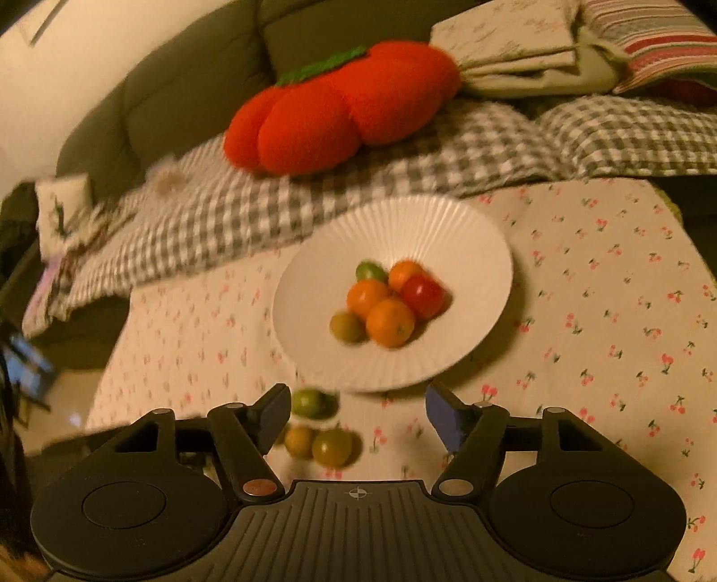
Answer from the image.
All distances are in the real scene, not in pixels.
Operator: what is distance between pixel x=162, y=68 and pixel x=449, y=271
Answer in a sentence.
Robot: I'd say 110.6 cm.
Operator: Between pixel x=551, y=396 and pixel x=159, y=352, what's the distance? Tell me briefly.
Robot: Around 45.3 cm, point to point.
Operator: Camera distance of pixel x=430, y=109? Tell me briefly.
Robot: Close to 33.9 cm.
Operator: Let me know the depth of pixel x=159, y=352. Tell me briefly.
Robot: 39.8 cm from the camera.
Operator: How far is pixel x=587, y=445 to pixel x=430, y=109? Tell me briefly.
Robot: Looks like 38.7 cm.
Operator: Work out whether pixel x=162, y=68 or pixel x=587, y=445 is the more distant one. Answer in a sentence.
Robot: The farther one is pixel x=162, y=68.
